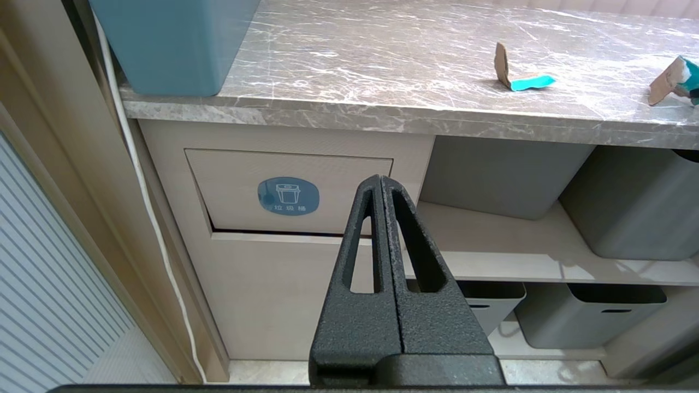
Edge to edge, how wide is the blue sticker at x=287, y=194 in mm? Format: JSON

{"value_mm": 102}

